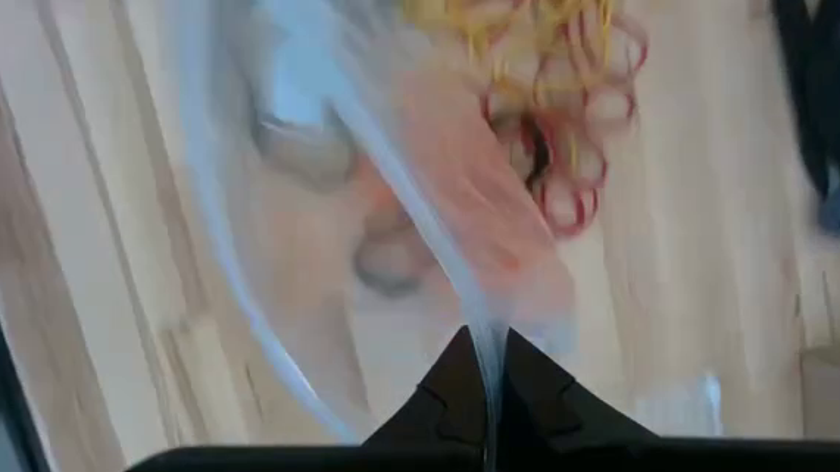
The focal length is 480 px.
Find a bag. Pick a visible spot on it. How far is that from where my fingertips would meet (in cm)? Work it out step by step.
Where the fingertips would meet: at (481, 346), depth ~ 10.9 cm
Bag: at (368, 206), depth ~ 31.3 cm
Ahead = object depth - fingertip depth = 31.3 - 10.9 = 20.4 cm
Right of the fingertips ~ -5.4 cm
Down from the fingertips ~ -5.6 cm
Distance = sqrt(ahead**2 + right**2 + down**2) = sqrt(20.4**2 + (-5.4)**2 + (-5.6)**2) = 21.8 cm
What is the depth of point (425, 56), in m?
0.301
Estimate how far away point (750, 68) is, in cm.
30.9
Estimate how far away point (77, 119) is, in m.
0.301
